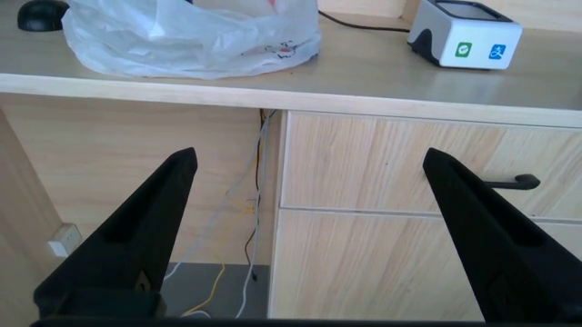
Out of the spot at pixel x=7, y=154 and the drawer fronts at x=391, y=173, the one further from the camera is the spot at pixel x=7, y=154.
Of the spot at pixel x=335, y=117 and the spot at pixel x=492, y=38, the one with the larger depth is the spot at pixel x=492, y=38.
From the look of it, the spot at pixel x=58, y=44 is 0.342m from the camera.
Between the spot at pixel x=509, y=302 and the spot at pixel x=110, y=122, the greater distance from the camera belongs to the spot at pixel x=110, y=122.
